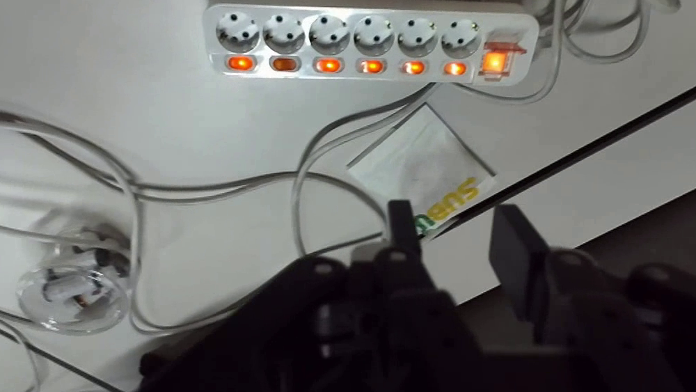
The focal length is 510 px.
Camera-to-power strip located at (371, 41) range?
about 496 mm

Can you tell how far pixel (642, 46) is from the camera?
about 561 mm

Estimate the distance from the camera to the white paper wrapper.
about 619 mm

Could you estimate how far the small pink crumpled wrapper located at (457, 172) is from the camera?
There isn't a small pink crumpled wrapper in this view.

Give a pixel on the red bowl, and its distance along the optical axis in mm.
I can't find the red bowl in this picture.

